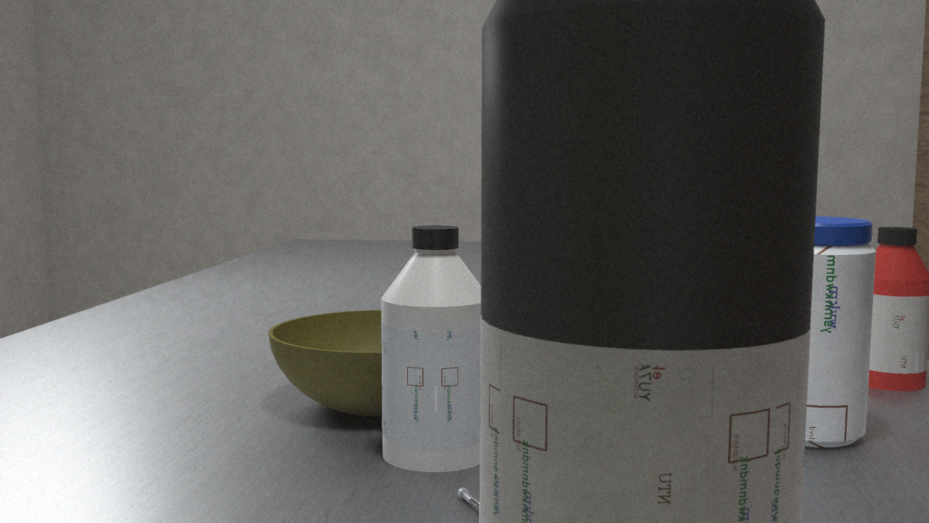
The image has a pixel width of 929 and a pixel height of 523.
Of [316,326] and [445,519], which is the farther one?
[316,326]

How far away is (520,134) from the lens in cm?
22.7

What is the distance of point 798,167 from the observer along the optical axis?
223mm

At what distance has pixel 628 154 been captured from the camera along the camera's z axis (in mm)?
212

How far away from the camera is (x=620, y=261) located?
0.215m

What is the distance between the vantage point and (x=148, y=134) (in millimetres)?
3558

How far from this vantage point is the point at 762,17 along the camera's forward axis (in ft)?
0.690

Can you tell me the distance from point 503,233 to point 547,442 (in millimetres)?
53

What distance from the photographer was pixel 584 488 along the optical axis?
0.737ft

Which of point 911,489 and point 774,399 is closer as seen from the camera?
point 774,399

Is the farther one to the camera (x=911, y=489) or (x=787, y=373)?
(x=911, y=489)

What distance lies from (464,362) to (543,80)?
1.238 feet

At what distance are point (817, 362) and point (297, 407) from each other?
1.251ft

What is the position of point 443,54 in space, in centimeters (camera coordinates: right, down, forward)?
(-7.1, -68.4, 311.8)

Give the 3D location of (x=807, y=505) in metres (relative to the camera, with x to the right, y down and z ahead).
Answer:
(0.194, 0.138, 0.533)

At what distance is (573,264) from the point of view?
0.220 m
